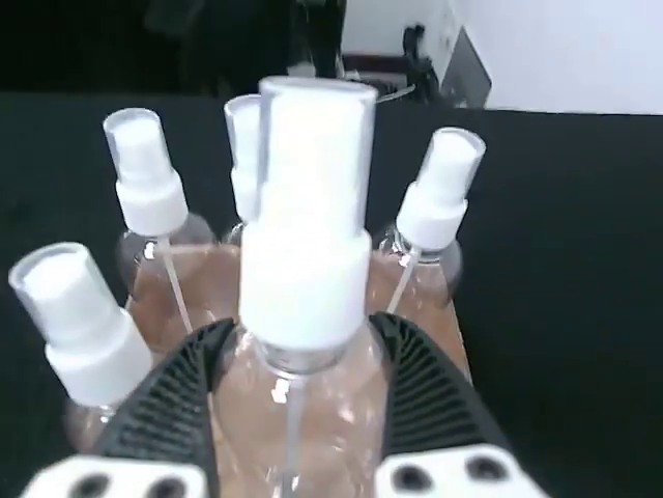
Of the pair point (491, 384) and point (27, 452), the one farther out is point (491, 384).
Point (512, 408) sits 24.4 centimeters from the camera.
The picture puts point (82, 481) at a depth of 7.2 centimeters.
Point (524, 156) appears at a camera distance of 35.2 centimeters.
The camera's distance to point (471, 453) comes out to 7.8 centimeters.
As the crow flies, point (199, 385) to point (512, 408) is 19.9 centimeters.
